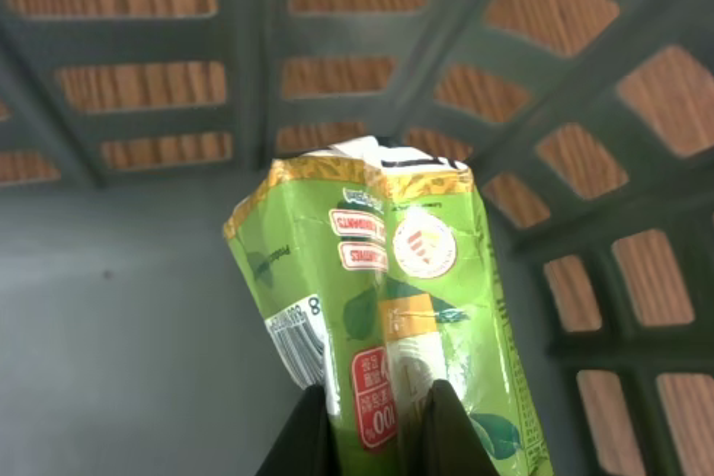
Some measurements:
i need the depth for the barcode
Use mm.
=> I'd say 82 mm.
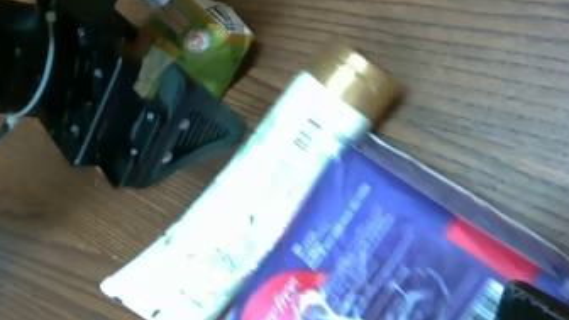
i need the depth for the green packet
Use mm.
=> I'd say 329 mm.
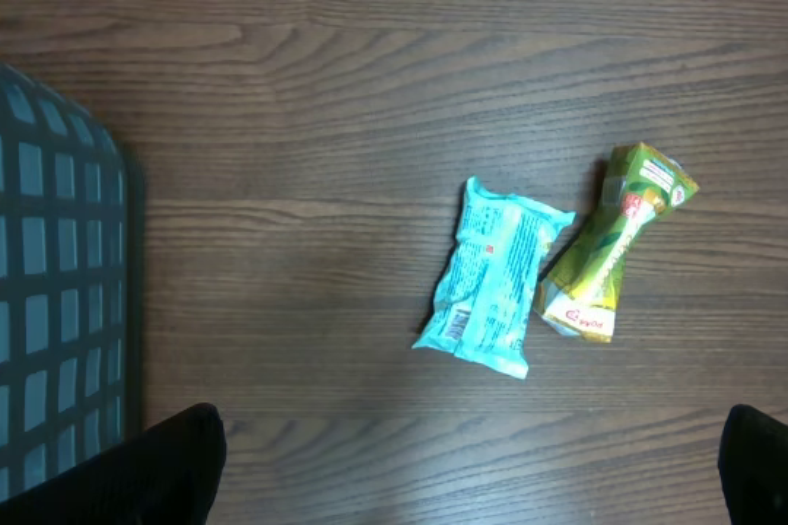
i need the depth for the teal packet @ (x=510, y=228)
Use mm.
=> I'd say 326 mm.
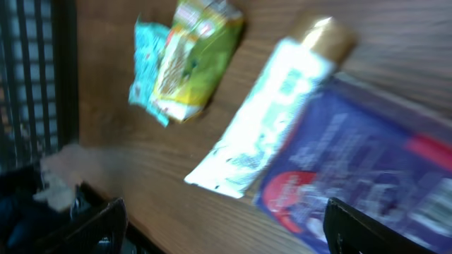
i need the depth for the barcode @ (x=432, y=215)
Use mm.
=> I'd say 136 mm.
